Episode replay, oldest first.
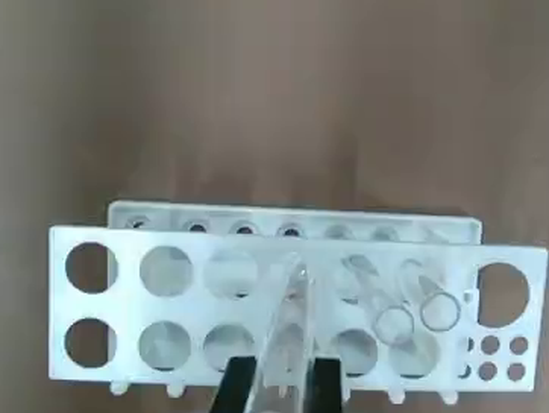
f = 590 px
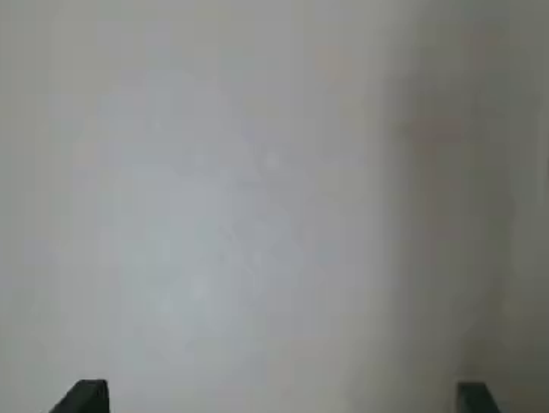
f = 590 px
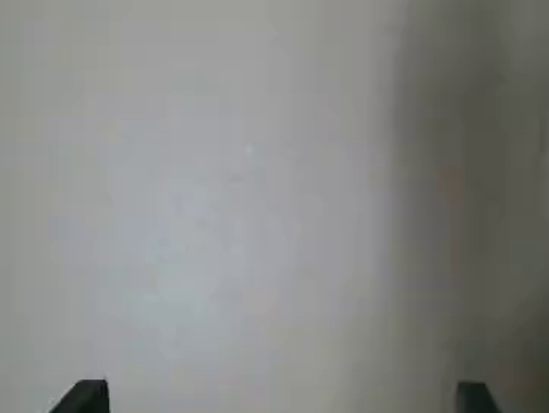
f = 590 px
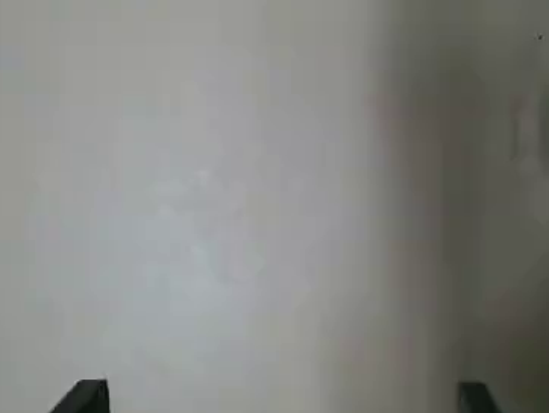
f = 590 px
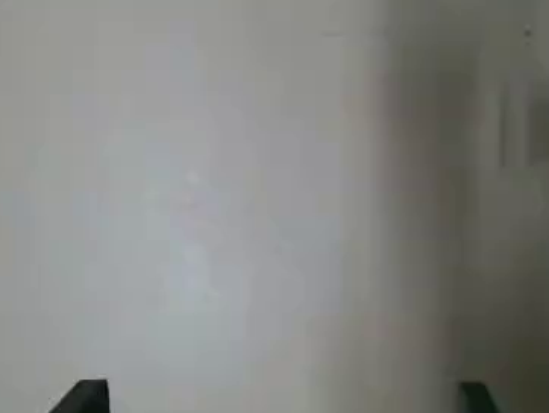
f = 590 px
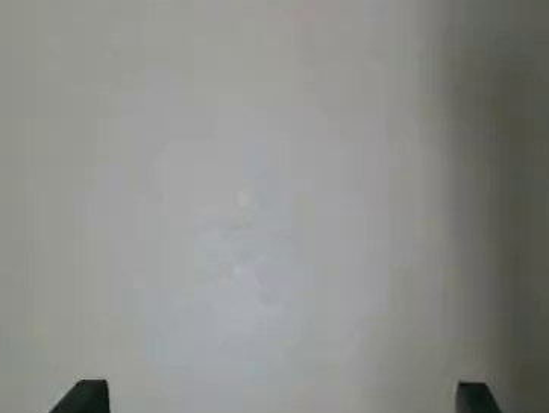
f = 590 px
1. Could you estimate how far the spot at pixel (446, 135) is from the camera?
Looks like 55.9 cm.
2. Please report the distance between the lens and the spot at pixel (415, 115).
It's about 56.1 cm away.
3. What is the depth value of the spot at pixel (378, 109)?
Looks like 56.5 cm.
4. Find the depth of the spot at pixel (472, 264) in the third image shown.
Around 62.7 cm.
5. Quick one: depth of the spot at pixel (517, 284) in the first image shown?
36.0 cm from the camera.
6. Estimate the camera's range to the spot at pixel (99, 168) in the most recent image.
That's 61.8 cm.
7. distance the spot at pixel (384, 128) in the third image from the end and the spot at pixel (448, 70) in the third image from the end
8.1 cm
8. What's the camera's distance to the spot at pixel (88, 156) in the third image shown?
63.8 cm from the camera.
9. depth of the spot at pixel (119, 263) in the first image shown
Its depth is about 26.1 cm.
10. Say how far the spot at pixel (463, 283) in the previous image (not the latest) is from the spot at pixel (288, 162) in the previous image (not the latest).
Around 21.7 cm.
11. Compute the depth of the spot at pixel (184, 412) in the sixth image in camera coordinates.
About 65.1 cm.
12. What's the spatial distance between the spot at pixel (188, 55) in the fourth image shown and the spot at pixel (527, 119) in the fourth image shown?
Close to 33.2 cm.
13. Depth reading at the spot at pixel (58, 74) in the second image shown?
Its depth is about 64.4 cm.
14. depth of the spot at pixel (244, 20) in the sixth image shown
Close to 57.0 cm.
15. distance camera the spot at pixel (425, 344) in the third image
Its depth is about 64.8 cm.
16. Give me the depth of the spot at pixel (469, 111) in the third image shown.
59.8 cm or so.
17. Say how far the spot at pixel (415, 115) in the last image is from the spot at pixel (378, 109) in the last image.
3.6 cm or so.
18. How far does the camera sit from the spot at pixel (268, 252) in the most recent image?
60.7 cm or so.
